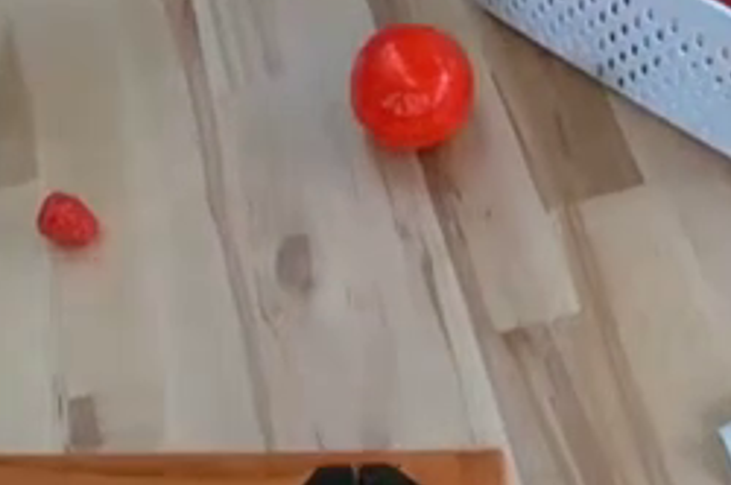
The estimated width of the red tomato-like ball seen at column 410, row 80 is 5.2 centimetres.
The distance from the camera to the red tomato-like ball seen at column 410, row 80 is 40.5 centimetres.
